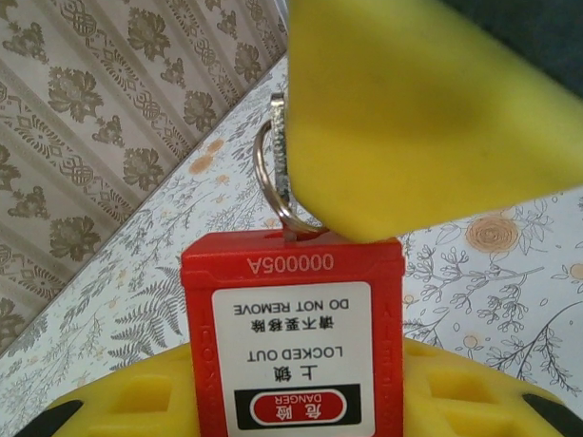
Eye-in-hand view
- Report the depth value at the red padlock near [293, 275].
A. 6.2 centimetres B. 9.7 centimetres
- A
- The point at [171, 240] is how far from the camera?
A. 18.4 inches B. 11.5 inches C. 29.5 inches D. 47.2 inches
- A
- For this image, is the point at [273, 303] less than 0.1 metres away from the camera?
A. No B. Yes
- B
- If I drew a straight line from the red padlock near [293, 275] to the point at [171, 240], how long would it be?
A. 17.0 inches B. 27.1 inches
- A
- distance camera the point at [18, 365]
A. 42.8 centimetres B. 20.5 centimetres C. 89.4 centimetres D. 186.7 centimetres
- A
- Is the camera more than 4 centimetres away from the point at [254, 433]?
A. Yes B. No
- A
